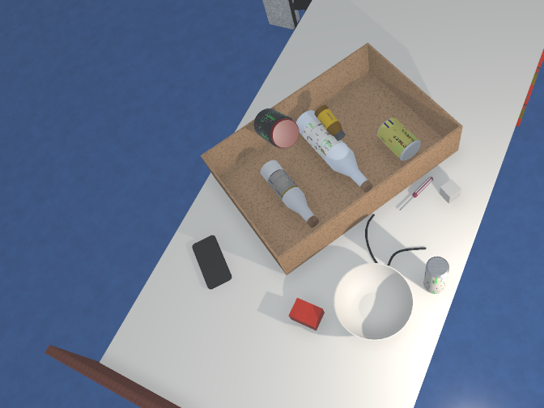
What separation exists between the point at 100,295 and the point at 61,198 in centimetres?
60.3

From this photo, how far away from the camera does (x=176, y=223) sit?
249.5 cm

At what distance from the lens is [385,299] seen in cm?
131.3

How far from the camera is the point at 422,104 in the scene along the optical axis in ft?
4.819

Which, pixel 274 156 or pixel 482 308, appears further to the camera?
pixel 482 308

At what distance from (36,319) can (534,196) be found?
7.467ft

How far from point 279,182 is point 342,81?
39.8cm

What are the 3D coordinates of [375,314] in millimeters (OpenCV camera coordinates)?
(260, 278, 1302)

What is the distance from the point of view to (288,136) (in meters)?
1.412

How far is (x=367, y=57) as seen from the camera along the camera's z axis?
1.588m

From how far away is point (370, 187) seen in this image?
1.421m

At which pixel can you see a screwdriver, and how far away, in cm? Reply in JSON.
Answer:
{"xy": [420, 189], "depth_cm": 141.5}

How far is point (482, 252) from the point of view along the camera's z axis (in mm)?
2121

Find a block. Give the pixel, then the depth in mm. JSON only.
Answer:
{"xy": [306, 314], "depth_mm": 1304}

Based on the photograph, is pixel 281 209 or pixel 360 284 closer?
pixel 360 284

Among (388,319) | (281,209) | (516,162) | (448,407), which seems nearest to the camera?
(388,319)

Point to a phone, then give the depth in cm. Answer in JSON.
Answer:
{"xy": [211, 262], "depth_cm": 145.8}

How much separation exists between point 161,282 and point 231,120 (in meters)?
1.392

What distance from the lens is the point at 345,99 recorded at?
161.3 centimetres

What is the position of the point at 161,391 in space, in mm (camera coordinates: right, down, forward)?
(-279, 475, 1338)
